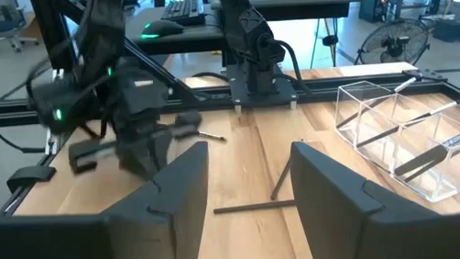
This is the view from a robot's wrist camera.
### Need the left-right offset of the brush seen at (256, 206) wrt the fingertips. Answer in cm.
Estimate: 2.8 cm to the right.

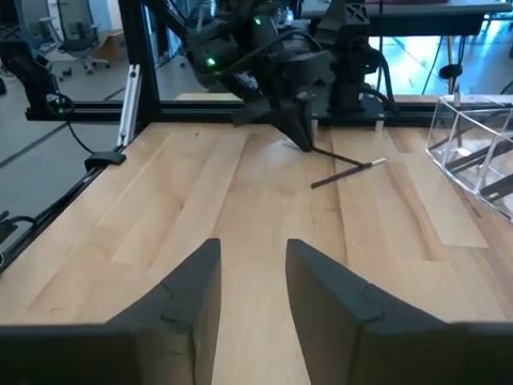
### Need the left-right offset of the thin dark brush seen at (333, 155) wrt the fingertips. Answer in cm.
Estimate: 15.1 cm to the right.

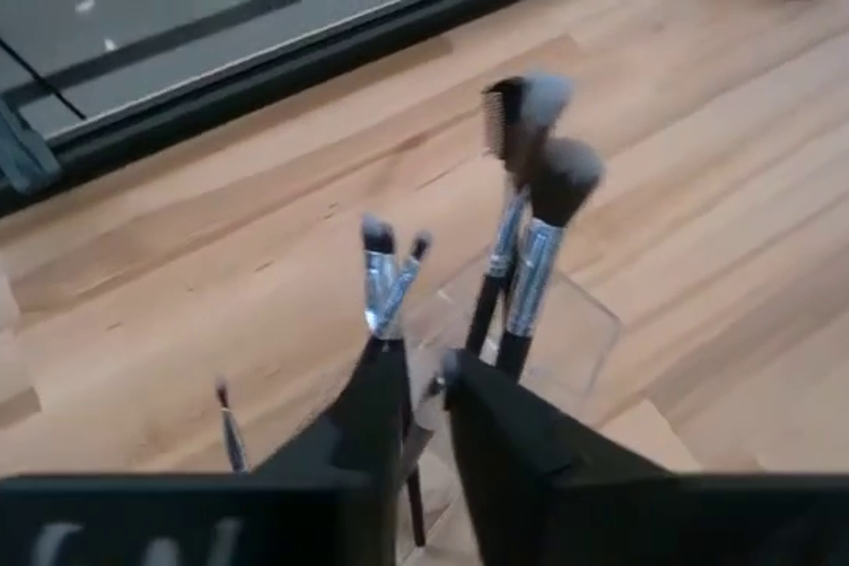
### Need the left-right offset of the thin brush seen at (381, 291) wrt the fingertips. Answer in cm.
Estimate: 1.0 cm to the left.

